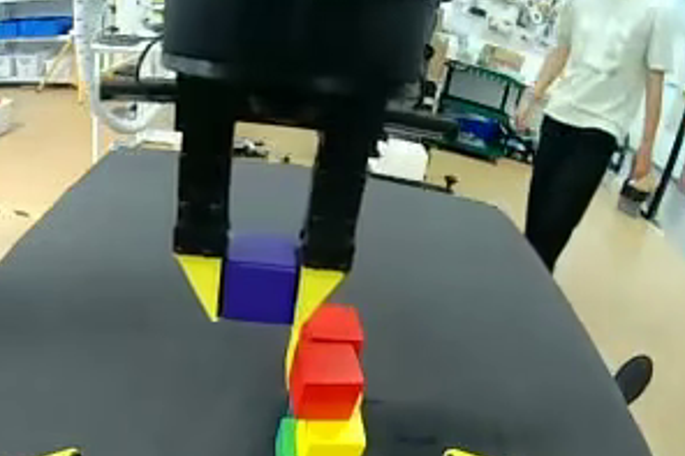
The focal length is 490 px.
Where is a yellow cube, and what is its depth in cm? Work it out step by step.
Pixel: (329, 447)
Edge pixels: (297, 439), (364, 439)
Size in the image = 364 − 297 = 67 px
Real size ≈ 3.4 cm
Depth = focal length × real size ÷ size in the image = 490 × 3.4 ÷ 67 = 24.9 cm
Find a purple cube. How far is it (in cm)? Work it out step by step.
Pixel: (258, 292)
Edge pixels: (256, 320), (265, 237)
Size in the image = √((265 − 256)² + (320 − 237)²) = 83 px
Real size ≈ 3.7 cm
Depth = focal length × real size ÷ size in the image = 490 × 3.7 ÷ 83 = 21.8 cm
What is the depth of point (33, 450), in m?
0.293
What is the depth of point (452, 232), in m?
0.678
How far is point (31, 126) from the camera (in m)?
3.052
